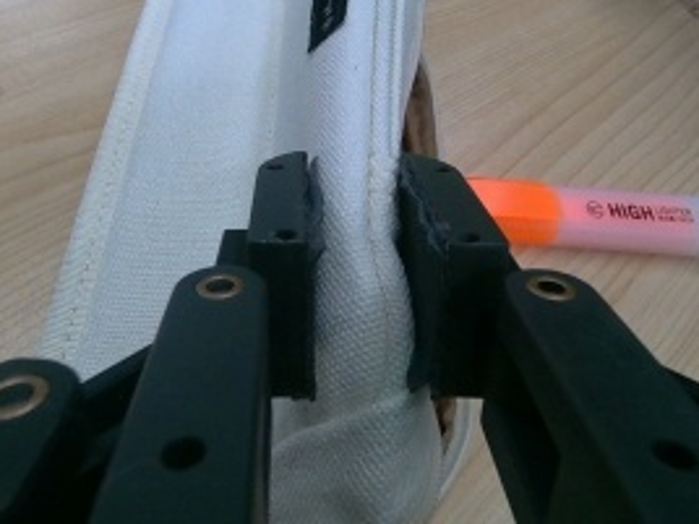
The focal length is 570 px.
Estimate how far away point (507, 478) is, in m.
0.076
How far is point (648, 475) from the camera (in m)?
0.048
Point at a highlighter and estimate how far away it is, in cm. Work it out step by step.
Position in the image: (546, 217)
Endpoints: (599, 249), (604, 192)
Apparent size = √((604 - 599)² + (249 - 192)²) = 57 px
Physical size ≈ 2.3 cm
Distance from the camera = focal length × physical size / apparent size = 570 × 2.3 / 57 = 23.0 cm
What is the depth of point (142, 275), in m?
0.174
